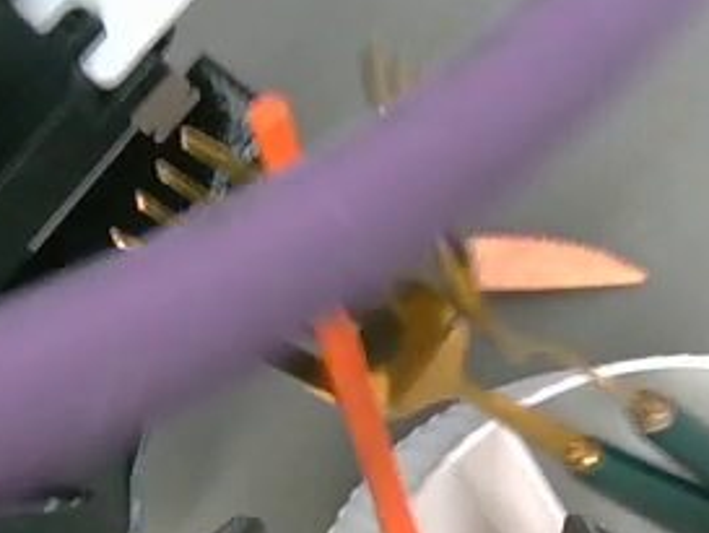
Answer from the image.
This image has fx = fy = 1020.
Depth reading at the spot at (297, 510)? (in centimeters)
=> 27.7 centimetres
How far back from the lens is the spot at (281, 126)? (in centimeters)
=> 15.3 centimetres
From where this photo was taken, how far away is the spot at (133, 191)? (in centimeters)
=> 15.4 centimetres
